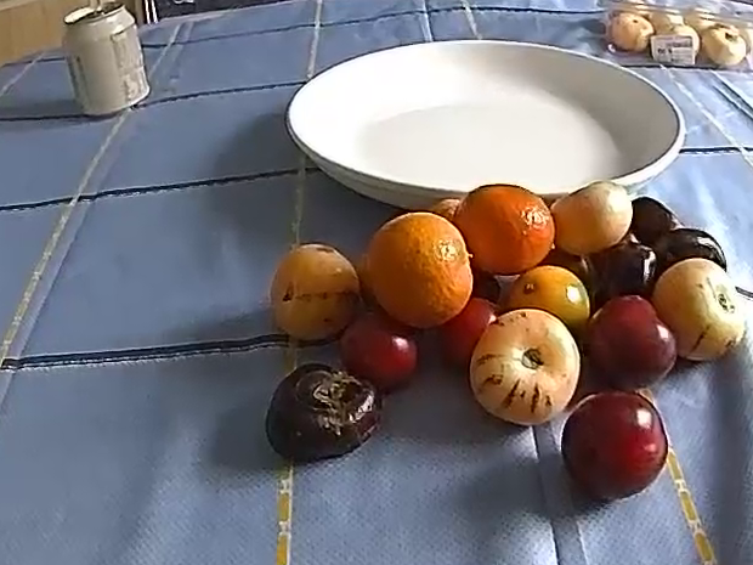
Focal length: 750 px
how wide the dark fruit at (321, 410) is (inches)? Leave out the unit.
1.6
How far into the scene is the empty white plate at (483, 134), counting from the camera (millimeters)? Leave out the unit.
489
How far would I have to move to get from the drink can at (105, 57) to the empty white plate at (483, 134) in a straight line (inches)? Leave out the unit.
12.5
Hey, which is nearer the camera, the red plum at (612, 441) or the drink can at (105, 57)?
red plum
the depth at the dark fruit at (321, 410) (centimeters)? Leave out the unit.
29.4
